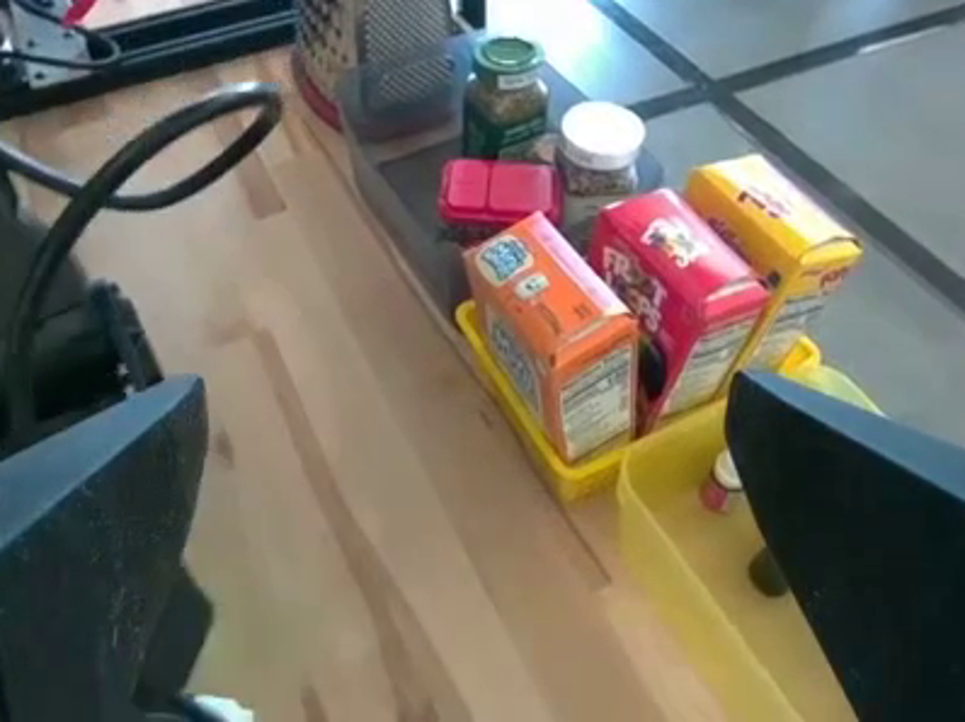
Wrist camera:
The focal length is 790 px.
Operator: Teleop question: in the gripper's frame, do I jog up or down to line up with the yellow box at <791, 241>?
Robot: Down.
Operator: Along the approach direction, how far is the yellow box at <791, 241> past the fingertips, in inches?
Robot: 9.0 inches.
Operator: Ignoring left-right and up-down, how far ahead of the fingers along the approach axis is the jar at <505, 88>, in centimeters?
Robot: 39.0 centimeters.
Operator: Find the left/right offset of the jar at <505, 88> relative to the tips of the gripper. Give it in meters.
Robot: 0.045 meters to the right.
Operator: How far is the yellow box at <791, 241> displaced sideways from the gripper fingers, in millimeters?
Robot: 154 millimeters to the right.
